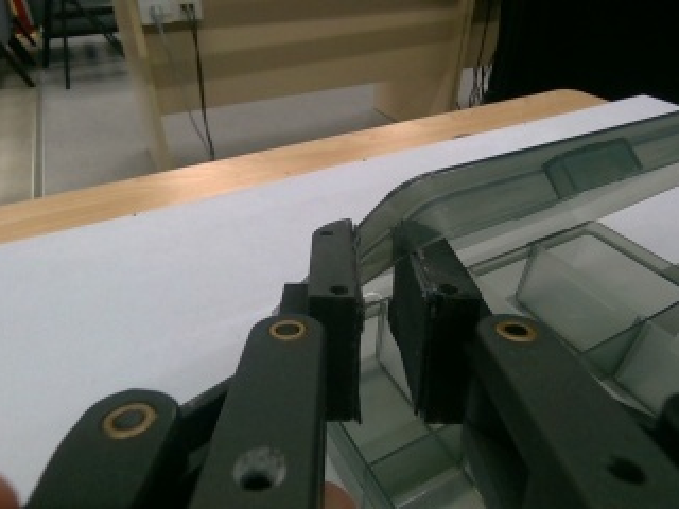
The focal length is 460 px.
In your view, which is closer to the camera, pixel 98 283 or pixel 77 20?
pixel 98 283

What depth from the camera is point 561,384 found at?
0.059 meters

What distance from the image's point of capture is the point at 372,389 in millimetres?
223

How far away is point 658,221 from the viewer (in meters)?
0.350

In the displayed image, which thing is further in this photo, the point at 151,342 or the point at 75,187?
the point at 75,187

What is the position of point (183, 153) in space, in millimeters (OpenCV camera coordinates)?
(-657, -424, 1918)

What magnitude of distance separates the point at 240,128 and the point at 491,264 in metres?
2.032

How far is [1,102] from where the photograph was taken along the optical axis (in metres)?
2.419

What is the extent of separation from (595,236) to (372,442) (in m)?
0.174

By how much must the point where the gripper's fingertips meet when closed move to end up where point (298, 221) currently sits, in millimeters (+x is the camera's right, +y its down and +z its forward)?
(-37, -32, 224)

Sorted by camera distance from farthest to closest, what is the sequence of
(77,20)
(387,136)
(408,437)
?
(77,20) > (387,136) > (408,437)

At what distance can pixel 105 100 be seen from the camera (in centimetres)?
243.3

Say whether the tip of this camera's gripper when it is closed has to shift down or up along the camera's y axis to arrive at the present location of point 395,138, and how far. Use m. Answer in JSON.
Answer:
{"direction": "up", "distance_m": 0.134}

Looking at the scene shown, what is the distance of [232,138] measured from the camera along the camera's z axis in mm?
2016

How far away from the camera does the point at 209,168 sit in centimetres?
44.5

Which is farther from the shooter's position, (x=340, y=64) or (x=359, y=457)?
(x=340, y=64)

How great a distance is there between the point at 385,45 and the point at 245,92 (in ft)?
1.710

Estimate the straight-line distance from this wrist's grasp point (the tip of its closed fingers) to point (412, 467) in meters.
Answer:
0.093

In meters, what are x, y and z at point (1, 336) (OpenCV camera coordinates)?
(-0.183, 0.044, 0.242)

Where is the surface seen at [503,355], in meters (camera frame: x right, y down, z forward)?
(0.023, 0.014, 0.065)

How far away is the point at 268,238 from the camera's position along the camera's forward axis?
319 mm

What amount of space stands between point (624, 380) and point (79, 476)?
0.244 meters

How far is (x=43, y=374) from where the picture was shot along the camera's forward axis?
0.735 feet

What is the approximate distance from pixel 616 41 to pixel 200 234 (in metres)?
1.095

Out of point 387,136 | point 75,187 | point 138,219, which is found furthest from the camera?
point 75,187

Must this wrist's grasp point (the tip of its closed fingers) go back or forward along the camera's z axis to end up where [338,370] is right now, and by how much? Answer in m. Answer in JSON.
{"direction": "back", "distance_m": 0.034}

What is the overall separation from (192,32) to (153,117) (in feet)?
0.973
